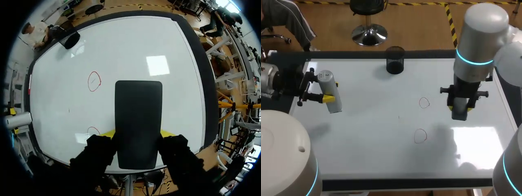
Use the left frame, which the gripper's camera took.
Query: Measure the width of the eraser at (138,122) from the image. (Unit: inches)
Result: approximately 1.9 inches
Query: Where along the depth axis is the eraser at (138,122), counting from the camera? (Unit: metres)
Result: approximately 0.086 metres
